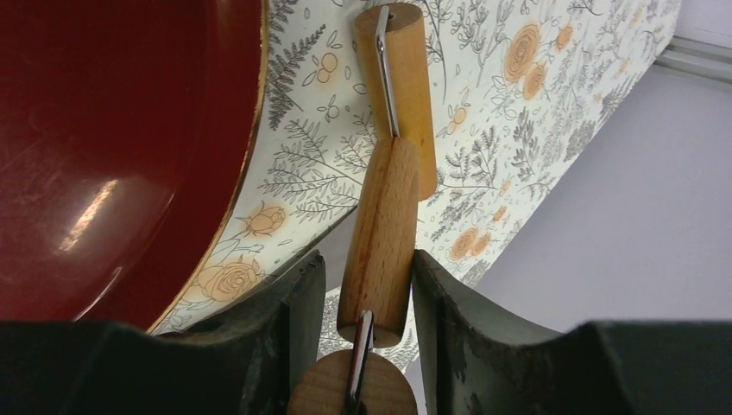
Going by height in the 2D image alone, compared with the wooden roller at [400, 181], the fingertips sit lower.
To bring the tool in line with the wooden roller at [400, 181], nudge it right.
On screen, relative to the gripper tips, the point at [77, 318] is lower.
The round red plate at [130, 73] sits 4.1 inches from the gripper's fingertips.
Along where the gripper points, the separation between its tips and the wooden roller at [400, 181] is 0.9 inches.
